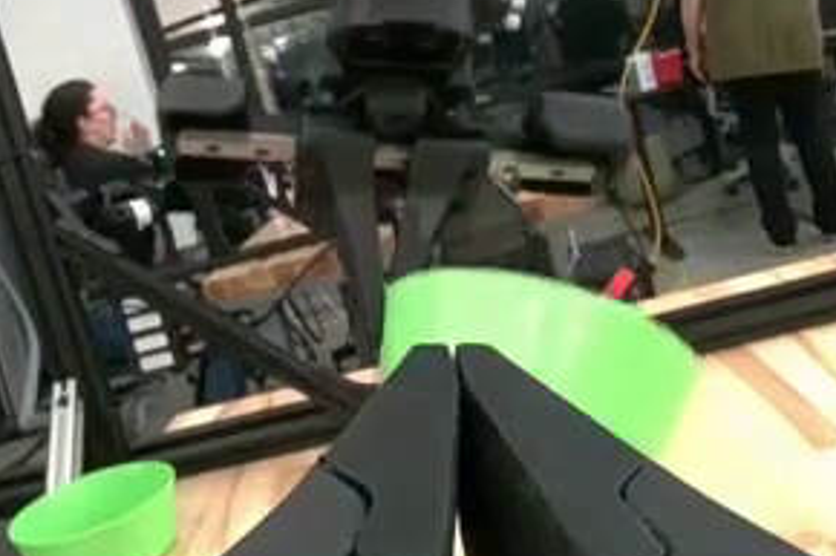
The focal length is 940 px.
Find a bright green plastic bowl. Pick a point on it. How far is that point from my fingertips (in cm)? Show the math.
Where the fingertips would meet: pixel (469, 404), depth: about 10.9 cm
Bright green plastic bowl: pixel (99, 528), depth: about 60.8 cm
Forward = object depth - fingertip depth = 60.8 - 10.9 = 49.9 cm
Right of the fingertips: about -19.2 cm
Down from the fingertips: about 16.6 cm
Distance = sqrt(forward^2 + right^2 + down^2) = sqrt(49.9^2 + (-19.2)^2 + 16.6^2) = 56.0 cm
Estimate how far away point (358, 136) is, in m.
0.36
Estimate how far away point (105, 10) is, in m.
3.52
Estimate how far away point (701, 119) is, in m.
3.75
